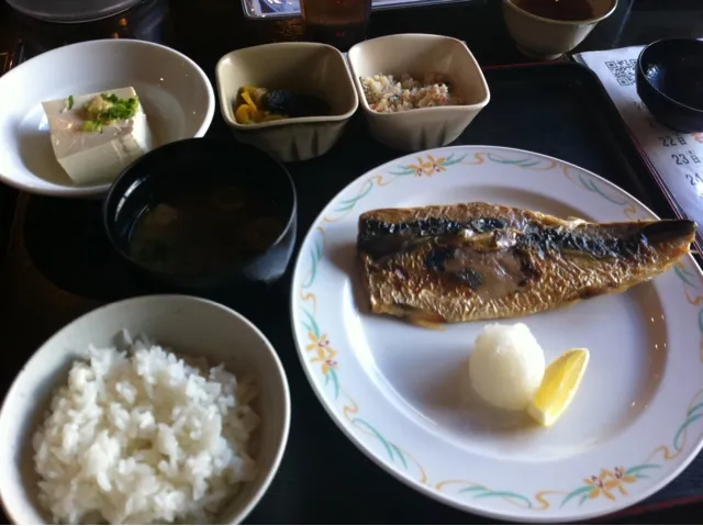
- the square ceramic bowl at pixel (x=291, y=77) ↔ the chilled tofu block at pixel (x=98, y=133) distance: 5.7 inches
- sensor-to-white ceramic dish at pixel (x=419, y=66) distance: 26.1 inches
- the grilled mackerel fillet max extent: 7.7 inches
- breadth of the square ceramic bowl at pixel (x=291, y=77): 3.8 inches
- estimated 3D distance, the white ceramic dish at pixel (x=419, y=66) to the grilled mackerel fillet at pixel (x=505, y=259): 6.9 inches
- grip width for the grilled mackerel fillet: 2.6 inches
